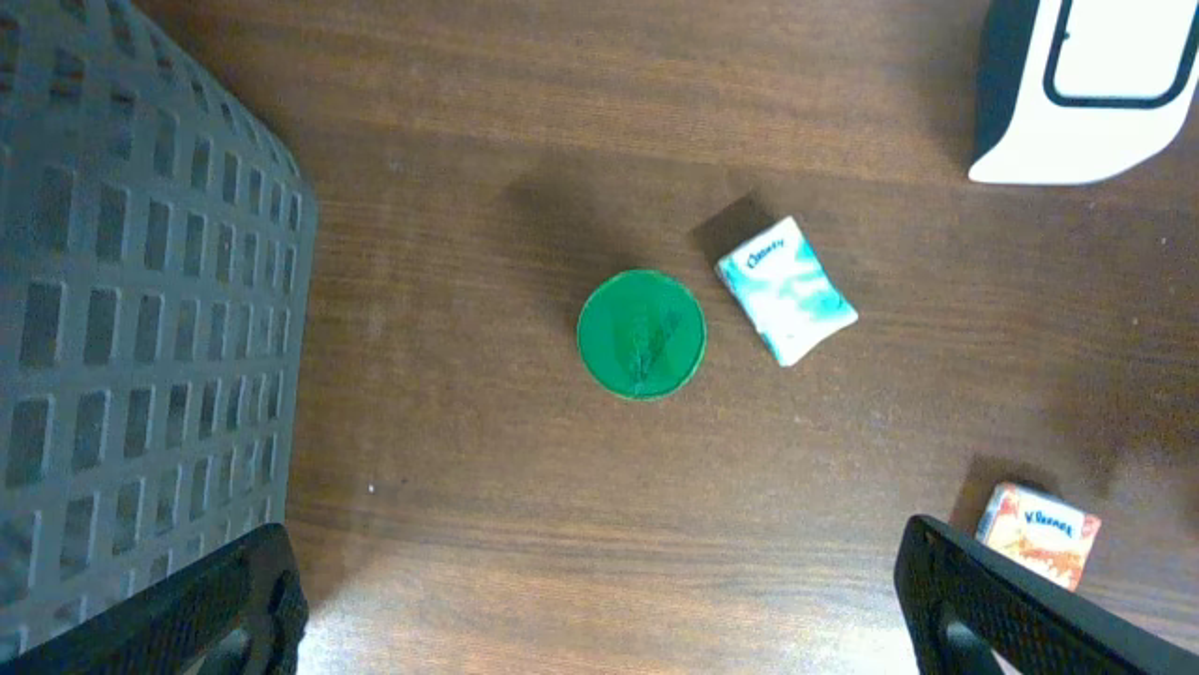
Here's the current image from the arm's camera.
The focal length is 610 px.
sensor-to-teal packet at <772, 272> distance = 361 mm
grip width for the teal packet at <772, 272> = 51 mm
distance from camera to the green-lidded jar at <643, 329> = 310 mm
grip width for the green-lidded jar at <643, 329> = 65 mm
